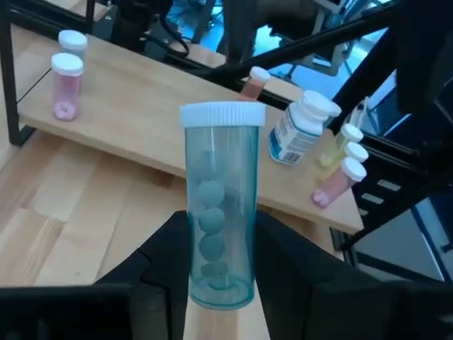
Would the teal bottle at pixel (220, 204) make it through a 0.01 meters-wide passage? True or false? False
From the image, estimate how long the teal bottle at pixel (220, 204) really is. About 0.061 meters.
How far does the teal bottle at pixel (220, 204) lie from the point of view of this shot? The depth is 0.089 meters.
